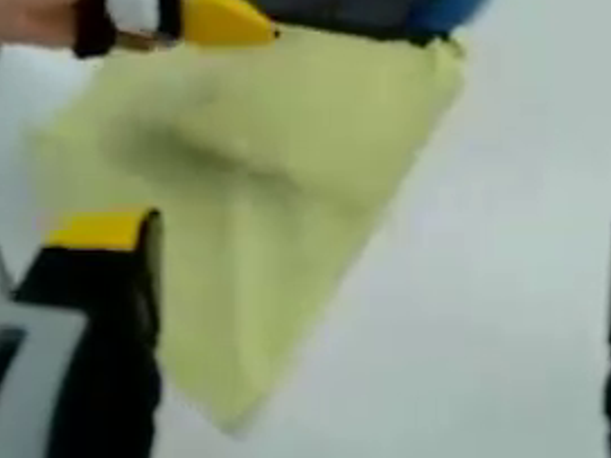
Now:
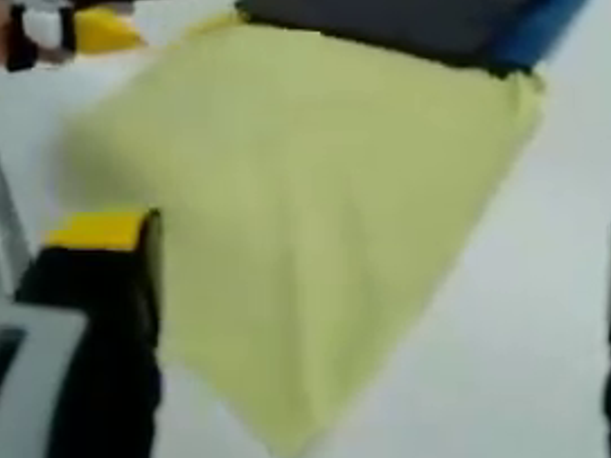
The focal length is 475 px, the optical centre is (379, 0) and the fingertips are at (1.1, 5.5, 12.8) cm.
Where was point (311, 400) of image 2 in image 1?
[248, 366]
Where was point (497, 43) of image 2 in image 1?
[418, 14]
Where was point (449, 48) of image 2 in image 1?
[374, 23]
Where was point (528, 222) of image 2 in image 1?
[450, 184]
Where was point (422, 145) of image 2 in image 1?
[346, 116]
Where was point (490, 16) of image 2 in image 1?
out of view
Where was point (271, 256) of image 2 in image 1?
[209, 230]
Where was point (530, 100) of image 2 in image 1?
[450, 66]
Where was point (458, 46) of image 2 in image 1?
[382, 20]
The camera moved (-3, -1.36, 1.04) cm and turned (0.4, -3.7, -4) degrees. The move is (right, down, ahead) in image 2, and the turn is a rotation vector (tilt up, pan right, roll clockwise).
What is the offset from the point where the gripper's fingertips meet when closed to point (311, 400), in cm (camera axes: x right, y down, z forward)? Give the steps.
Same point in image 1: (248, 366)
Lens distortion: too large to triangulate
Depth by eye ≈ 14.7 cm
Right of the camera ≈ -2.9 cm
Down from the camera ≈ 17.0 cm
Offset = (right, down, depth) - fingertips = (-2.9, 17.0, 14.7) - (1.1, 5.5, 12.8) = (-4.0, 11.5, 1.9) cm
Between the fingers? no
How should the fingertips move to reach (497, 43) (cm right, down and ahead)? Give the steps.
Same point in image 1: (418, 14)
Lens distortion: small
Corrected for the turn = (418, 14) rotated by (-0.4, 3.7, 4) degrees = (448, 21)
Disparity in x = 448 - 497 = -49 px
Pixels from centre = 448 - 379 = 69 px
Depth = (focal length · move right - pixels from centre · move ahead) / disparity = (475 · (-3) - 69 · 1.04) / (-49) = (-1425 - 71.76) / (-49) = -1496.76 / (-49) = 30.5 cm
Right of the camera ≈ 7.7 cm
Down from the camera ≈ 2.9 cm
Offset = (right, down, depth) - fingertips = (7.7, 2.9, 30.5) - (1.1, 5.5, 12.8) = (6.6, -2.6, 17.7) cm
Between the fingers? no
